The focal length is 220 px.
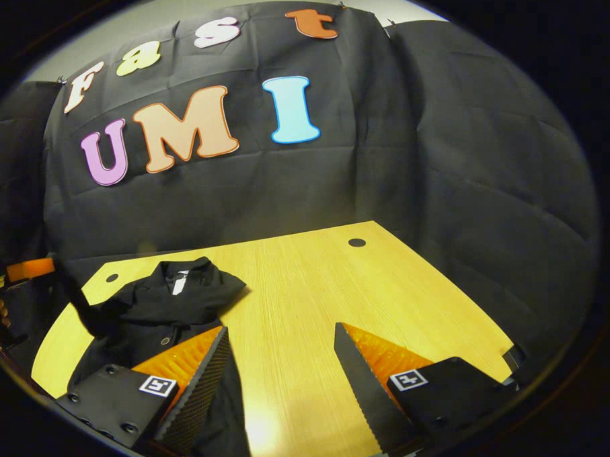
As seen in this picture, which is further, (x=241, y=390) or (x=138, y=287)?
(x=138, y=287)

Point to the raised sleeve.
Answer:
(81, 307)

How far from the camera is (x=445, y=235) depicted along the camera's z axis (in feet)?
2.543

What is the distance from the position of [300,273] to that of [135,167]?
0.733 meters

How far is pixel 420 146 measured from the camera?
0.741 m

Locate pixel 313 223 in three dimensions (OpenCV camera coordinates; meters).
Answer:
(0.032, -0.022, 0.782)

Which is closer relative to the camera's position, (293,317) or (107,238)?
(293,317)

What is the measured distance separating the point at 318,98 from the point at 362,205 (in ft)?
1.508

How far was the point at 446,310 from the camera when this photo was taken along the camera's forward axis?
0.332 meters

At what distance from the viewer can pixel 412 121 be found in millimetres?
694

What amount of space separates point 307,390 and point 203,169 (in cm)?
75.3

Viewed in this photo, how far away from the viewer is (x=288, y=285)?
464 millimetres

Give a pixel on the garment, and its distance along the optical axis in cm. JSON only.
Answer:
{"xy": [164, 307], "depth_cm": 36.7}

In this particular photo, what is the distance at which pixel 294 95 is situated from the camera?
62.2 centimetres

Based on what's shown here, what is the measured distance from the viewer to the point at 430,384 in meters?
0.057

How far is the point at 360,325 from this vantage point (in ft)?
1.092

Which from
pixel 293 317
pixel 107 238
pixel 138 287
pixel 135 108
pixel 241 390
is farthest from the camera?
pixel 107 238

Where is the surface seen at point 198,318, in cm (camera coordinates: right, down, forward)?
(-19.1, 18.4, 33.6)

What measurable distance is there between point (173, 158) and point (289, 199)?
1.459ft
